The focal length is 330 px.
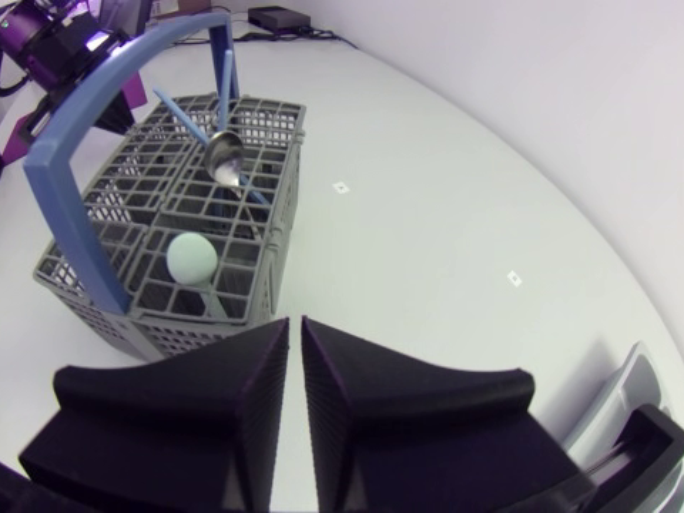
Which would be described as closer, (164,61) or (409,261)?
(409,261)

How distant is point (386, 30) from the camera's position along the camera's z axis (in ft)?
2.130

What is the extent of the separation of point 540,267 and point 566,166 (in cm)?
24.2

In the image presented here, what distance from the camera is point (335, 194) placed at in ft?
1.238

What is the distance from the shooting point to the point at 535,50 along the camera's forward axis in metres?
0.399

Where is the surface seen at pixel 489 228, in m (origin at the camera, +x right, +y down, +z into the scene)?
(0.189, -0.033, 0.382)

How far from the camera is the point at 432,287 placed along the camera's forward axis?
0.317 m

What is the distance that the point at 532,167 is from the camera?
0.498 metres

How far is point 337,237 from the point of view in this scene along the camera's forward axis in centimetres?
33.9

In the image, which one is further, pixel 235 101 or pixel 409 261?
pixel 409 261

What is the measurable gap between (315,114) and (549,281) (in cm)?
42.2

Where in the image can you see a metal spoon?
(227, 154)

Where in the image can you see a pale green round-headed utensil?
(193, 257)

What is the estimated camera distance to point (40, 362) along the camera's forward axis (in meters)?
0.194

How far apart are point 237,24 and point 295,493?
47.42 inches

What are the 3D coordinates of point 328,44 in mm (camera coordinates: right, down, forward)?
(-20, -577, 753)

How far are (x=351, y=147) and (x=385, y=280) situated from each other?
0.717 ft

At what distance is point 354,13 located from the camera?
698 millimetres

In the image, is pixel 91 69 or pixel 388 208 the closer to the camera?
pixel 91 69
